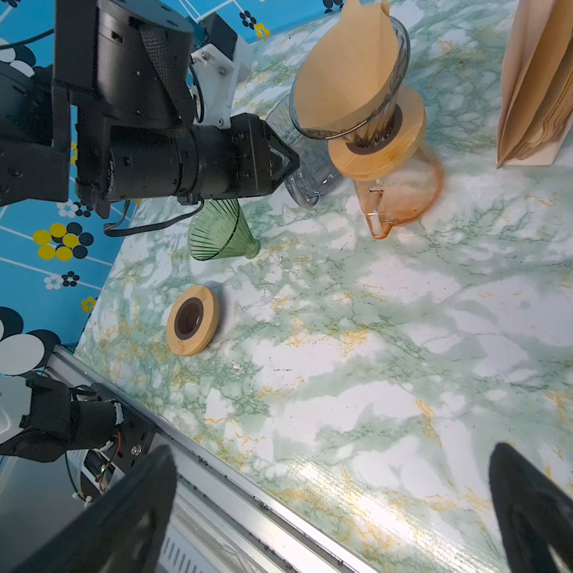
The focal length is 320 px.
Is the pointing axis of your fingers within 5 centimeters of the brown paper coffee filter @ (338, 62)?
[A] Yes
[B] No
Answer: B
Tell me how much farther the gripper must advance to line up with the brown paper coffee filter @ (338, 62).
[A] 27.7 centimeters
[B] 47.4 centimeters
Answer: A
